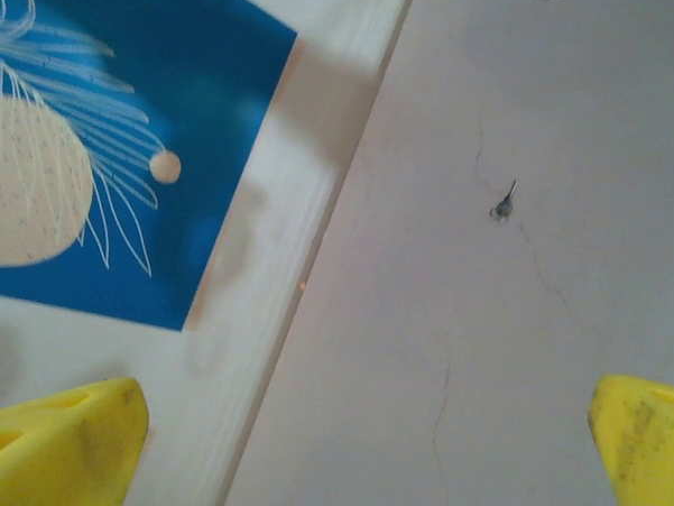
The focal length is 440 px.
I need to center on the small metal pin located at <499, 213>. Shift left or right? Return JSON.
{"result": "right"}
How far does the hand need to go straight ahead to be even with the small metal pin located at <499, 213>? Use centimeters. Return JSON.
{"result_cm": 28}
